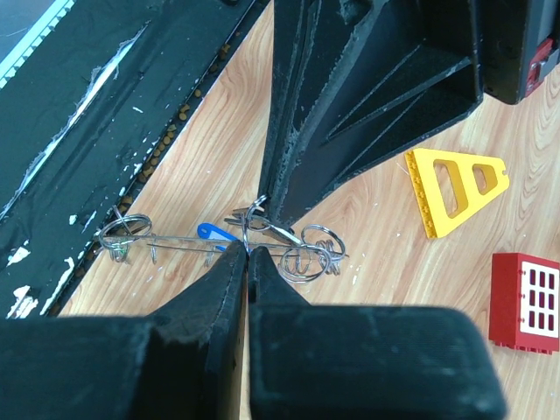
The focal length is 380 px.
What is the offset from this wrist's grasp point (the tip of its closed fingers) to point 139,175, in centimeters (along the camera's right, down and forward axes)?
(-10.5, -4.6, 15.9)

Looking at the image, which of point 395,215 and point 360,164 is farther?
point 395,215

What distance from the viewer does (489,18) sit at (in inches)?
3.83

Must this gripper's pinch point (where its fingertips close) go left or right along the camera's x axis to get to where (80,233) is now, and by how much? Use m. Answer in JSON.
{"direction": "left", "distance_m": 0.144}

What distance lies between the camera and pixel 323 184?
13.4 cm

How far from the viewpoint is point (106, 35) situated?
30.8cm

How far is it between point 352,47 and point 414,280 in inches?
13.66

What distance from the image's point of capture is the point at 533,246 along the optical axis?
0.465 m

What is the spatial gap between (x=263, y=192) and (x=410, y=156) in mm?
310

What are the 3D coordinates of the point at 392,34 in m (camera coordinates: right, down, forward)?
(0.031, -0.048, 0.103)

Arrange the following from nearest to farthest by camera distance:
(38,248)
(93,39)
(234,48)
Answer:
1. (38,248)
2. (93,39)
3. (234,48)

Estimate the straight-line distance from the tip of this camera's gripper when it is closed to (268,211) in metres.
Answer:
0.023

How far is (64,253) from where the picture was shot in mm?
280

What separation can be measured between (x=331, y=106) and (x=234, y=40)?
0.286m

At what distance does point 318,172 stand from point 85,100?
25.1cm

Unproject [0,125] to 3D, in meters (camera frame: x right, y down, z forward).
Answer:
(-0.210, -0.064, 0.271)

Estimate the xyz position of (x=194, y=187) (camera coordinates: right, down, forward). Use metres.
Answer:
(-0.074, -0.019, 0.323)

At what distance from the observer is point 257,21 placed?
368mm

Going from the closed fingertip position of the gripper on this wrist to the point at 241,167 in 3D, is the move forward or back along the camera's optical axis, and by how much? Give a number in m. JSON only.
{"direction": "forward", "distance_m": 0.192}

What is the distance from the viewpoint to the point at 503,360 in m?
0.424

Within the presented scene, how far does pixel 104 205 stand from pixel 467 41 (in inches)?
10.79

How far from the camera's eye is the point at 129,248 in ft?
0.971

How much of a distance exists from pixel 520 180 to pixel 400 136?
0.423m

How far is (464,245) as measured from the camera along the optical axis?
1.395 ft

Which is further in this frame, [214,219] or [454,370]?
[214,219]

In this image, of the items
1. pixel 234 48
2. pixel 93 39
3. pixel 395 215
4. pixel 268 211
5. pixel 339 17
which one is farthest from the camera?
pixel 395 215
